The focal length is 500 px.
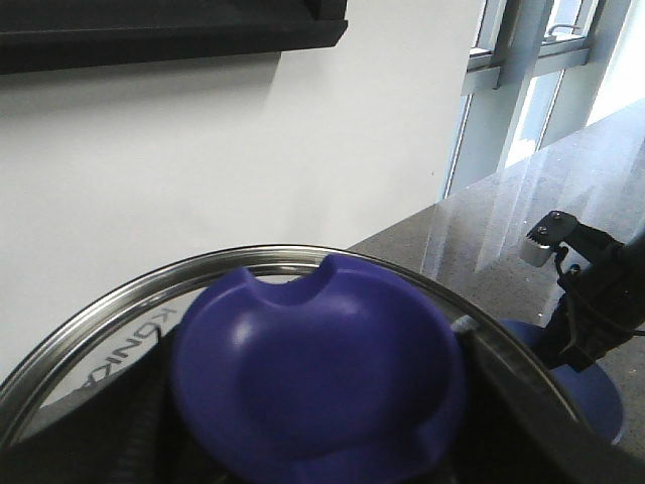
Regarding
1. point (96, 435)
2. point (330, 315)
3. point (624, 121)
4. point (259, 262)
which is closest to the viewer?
point (96, 435)

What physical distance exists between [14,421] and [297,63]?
419 millimetres

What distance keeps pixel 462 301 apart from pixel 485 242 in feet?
1.906

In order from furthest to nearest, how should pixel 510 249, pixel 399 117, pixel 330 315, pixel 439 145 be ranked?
pixel 439 145, pixel 510 249, pixel 399 117, pixel 330 315

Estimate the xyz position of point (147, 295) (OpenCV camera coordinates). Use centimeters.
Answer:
(-6.3, 2.6, 17.8)

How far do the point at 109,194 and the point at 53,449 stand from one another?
1.198ft

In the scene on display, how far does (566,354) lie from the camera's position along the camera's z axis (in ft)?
1.422

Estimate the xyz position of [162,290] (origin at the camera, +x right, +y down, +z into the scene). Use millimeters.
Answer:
(-58, 25, 181)

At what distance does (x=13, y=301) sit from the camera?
377mm

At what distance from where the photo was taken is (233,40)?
14.12 inches

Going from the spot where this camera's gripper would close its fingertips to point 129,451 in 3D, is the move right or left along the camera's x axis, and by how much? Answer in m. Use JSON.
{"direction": "left", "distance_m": 0.027}

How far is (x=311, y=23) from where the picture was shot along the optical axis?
40.3 cm

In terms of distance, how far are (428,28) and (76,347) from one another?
593 millimetres

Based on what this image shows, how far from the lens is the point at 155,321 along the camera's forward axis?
0.565ft

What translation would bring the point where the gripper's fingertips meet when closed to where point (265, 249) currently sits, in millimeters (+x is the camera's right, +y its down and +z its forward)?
(-23, -22, 82)

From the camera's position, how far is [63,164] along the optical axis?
14.36 inches

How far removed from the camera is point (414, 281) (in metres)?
0.206

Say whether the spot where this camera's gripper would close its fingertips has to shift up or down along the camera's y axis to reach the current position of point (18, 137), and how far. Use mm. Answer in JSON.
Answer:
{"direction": "up", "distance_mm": 89}

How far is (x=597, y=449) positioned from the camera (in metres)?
0.070

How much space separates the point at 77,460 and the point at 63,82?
0.341m

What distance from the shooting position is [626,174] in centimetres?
103.8

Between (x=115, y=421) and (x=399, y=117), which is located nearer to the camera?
(x=115, y=421)

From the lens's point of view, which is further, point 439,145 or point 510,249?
point 439,145

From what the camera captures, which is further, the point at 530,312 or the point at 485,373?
the point at 530,312

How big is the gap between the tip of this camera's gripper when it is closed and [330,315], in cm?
1.1

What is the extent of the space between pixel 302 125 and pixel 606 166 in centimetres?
81.8

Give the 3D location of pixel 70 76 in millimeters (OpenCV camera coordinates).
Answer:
(-174, -100, 345)
